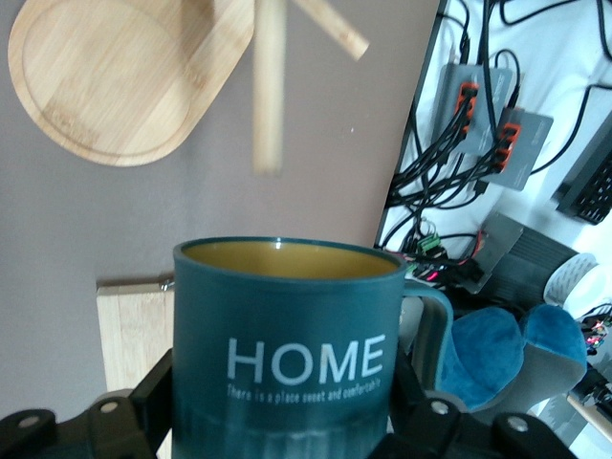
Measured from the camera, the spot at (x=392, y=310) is 11.2 centimeters away.
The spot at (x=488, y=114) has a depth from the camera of 38.9 centimeters.
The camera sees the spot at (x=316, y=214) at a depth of 43.7 centimeters.
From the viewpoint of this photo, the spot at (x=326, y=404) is 10.0 centimeters away.
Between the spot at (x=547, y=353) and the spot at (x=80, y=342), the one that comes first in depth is the spot at (x=80, y=342).
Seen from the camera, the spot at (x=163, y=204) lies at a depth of 36.9 centimeters.
